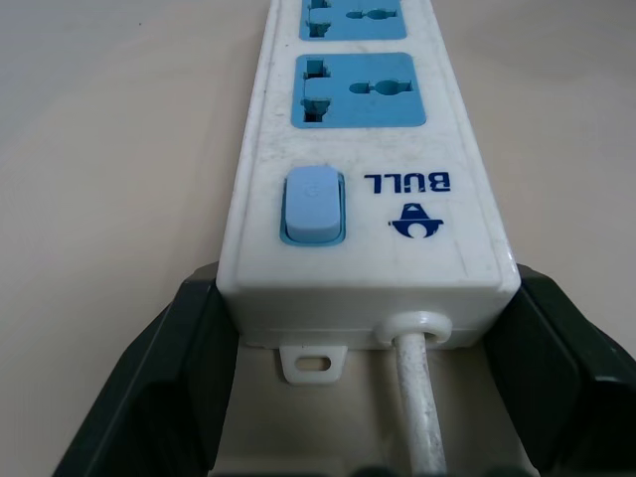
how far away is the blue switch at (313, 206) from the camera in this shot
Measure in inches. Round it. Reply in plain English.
The z-distance from the camera to the blue switch at (313, 206) is 3 inches.

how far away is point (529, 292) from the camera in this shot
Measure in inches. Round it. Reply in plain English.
The distance from the camera to point (529, 292) is 3 inches.

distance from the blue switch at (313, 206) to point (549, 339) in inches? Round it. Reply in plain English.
The segment joining the blue switch at (313, 206) and point (549, 339) has a length of 2 inches.

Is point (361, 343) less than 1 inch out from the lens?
no

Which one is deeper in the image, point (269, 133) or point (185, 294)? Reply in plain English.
Looking at point (185, 294) and point (269, 133), the one further back is point (269, 133).

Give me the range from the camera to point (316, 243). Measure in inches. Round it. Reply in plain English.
The estimated depth of point (316, 243) from the camera is 3 inches.

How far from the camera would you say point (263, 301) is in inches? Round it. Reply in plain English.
From the lens, point (263, 301) is about 3 inches away.

